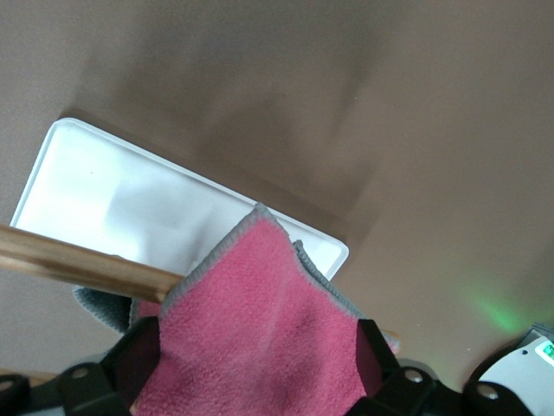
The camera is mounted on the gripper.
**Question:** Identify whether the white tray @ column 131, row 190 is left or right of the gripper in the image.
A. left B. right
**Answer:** A.

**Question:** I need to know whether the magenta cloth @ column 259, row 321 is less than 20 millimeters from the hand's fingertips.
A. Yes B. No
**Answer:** A.

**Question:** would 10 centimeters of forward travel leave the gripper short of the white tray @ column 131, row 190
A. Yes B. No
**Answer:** B.

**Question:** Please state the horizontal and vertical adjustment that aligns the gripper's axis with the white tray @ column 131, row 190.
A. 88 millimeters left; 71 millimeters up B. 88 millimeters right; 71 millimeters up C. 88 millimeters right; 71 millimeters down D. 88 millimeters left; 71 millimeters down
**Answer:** A.

